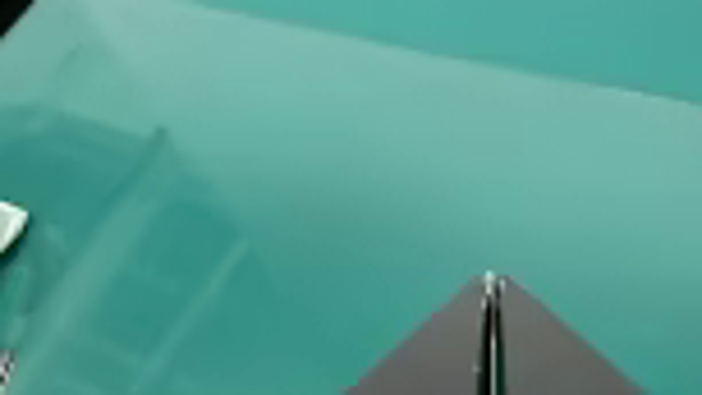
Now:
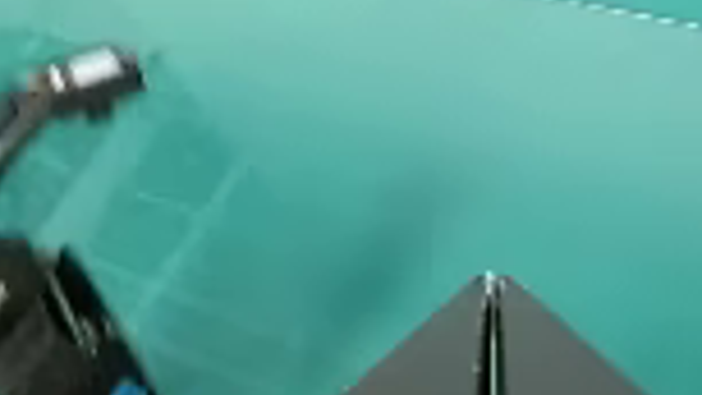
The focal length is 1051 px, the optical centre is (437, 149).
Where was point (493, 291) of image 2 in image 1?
on the gripper
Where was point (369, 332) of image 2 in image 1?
out of view
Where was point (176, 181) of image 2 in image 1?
[176, 261]
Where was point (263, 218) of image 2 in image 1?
[259, 303]
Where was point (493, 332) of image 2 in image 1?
on the gripper
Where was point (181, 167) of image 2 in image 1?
[181, 247]
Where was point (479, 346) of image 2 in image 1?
on the gripper
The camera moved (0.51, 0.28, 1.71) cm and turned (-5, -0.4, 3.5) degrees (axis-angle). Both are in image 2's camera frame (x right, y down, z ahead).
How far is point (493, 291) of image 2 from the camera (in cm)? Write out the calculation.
In image 1: it moves with the camera, so can't triangulate
Estimated depth ≈ 16.0 cm
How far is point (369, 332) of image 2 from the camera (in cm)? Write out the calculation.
In image 1: out of view, so can't triangulate
Estimated depth ≈ 64.5 cm
